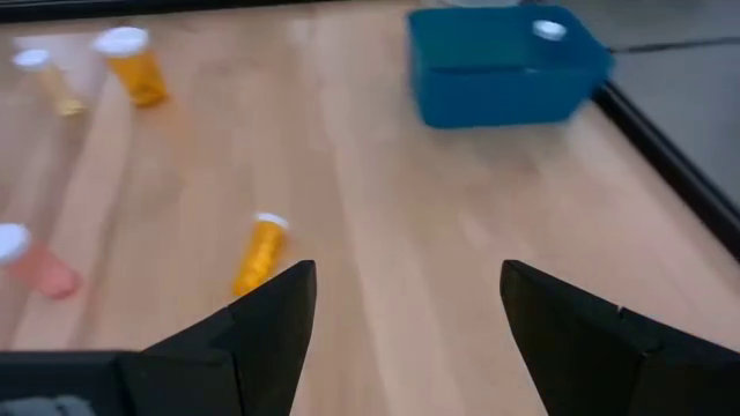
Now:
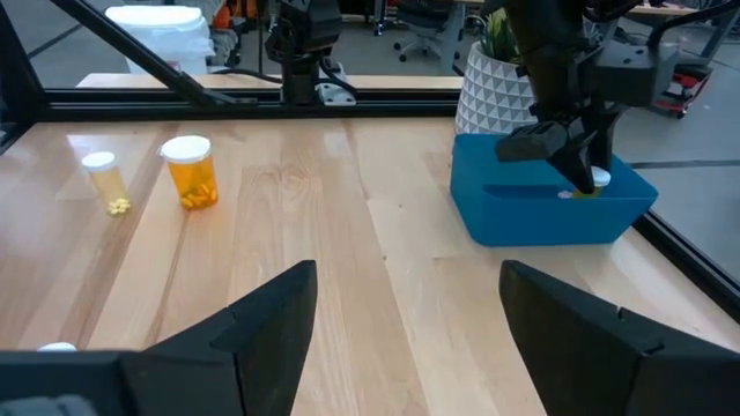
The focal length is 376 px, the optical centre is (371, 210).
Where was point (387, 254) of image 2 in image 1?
[338, 142]
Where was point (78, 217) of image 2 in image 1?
[32, 122]
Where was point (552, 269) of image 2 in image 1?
[501, 150]
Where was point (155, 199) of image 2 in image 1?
[108, 100]
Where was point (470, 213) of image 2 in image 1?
[421, 96]
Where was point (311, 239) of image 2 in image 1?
[264, 136]
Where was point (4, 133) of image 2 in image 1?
out of view
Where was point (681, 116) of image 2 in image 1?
out of view
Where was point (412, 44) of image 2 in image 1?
out of view
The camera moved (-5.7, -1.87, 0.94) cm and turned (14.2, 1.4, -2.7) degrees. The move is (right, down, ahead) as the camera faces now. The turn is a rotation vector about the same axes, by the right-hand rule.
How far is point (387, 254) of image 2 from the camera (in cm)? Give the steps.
Match in image 1: (338, 142)
Lens distortion: small
Without the rotation = (338, 142) rotated by (-14.2, -1.4, 2.7) degrees = (330, 234)
Parallax in x = 330 - 387 = -57 px
Pixels from centre = 330 - 371 = -41 px
Depth = (focal length · move right - pixels from centre · move ahead) / parallax = (376 · (-5.7) - (-41) · 0.94) / (-57) = (-2143.2 - (-38.54)) / (-57) = -2104.66 / (-57) = 36.9 cm
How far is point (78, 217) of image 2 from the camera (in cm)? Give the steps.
Match in image 1: (32, 122)
Lens distortion: small
Without the rotation = (32, 122) rotated by (-14.2, -1.4, 2.7) degrees = (29, 200)
Parallax in x = 29 - 78 = -49 px
Pixels from centre = 29 - 371 = -342 px
Depth = (focal length · move right - pixels from centre · move ahead) / parallax = (376 · (-5.7) - (-342) · 0.94) / (-49) = (-2143.2 - (-321.48)) / (-49) = -1821.72 / (-49) = 37.2 cm
